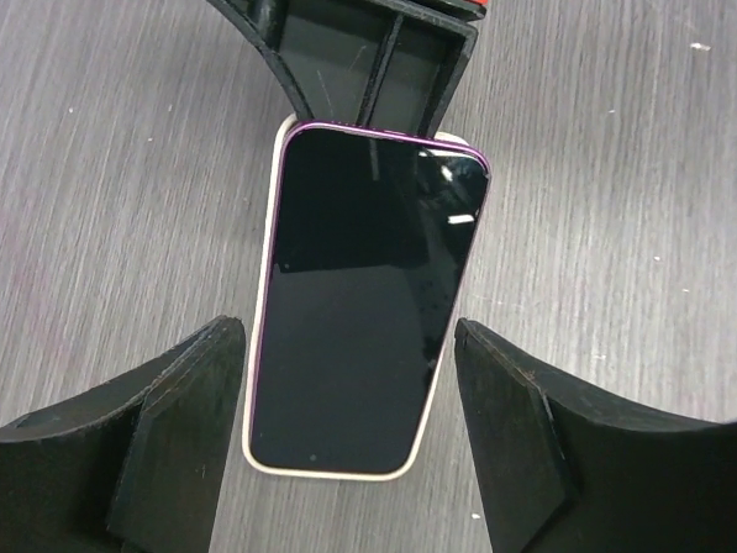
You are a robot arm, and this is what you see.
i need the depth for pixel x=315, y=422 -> 19.4 centimeters
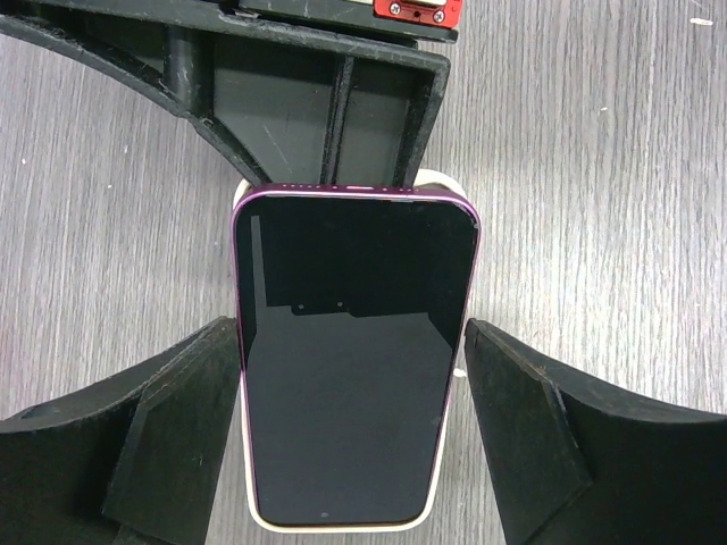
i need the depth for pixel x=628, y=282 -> 18.8 centimeters
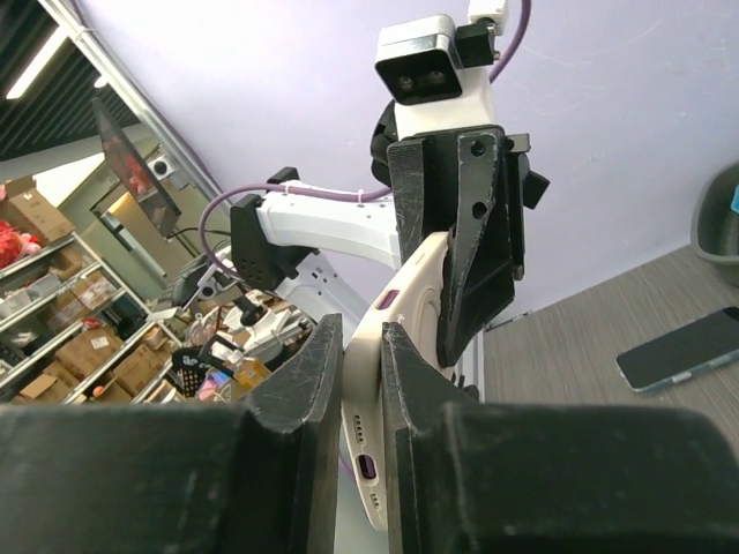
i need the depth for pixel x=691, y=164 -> 69.0 centimeters
